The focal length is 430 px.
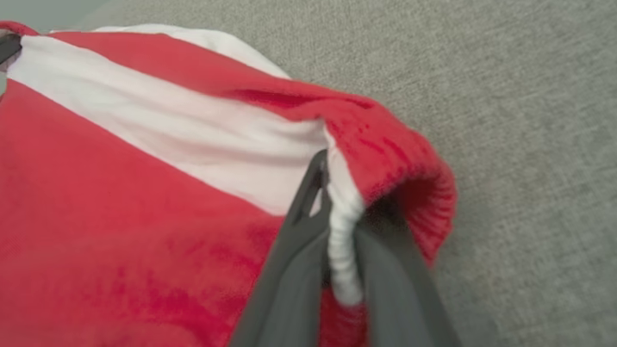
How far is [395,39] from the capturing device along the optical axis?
123 millimetres

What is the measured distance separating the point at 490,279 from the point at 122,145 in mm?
140

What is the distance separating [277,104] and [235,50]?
0.043 meters

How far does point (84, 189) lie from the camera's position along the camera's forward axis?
0.165 meters

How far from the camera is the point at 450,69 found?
10.9 cm

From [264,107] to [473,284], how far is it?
7.8 centimetres

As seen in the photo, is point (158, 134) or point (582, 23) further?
point (158, 134)

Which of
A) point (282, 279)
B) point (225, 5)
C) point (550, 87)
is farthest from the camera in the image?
point (225, 5)

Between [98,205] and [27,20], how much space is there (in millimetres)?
673

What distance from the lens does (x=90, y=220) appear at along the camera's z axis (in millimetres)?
154

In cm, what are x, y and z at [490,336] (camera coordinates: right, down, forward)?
(3.4, 3.0, 8.0)

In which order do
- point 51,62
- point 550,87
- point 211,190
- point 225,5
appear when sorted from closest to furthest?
1. point 550,87
2. point 211,190
3. point 225,5
4. point 51,62

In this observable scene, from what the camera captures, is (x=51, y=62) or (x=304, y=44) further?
(x=51, y=62)

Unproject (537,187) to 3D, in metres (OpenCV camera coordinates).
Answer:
(0.047, 0.003, 0.086)

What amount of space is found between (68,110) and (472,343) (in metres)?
0.192

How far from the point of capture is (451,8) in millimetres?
118

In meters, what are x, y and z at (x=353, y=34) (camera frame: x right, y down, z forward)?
(0.015, -0.045, 0.134)

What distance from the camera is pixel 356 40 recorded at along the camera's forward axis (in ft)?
0.433

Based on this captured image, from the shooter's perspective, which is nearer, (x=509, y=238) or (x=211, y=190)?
(x=509, y=238)

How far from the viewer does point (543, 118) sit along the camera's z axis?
0.091 m

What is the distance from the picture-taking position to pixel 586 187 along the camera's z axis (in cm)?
8.1

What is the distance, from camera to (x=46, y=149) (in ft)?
0.621

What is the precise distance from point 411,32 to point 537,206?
63 mm
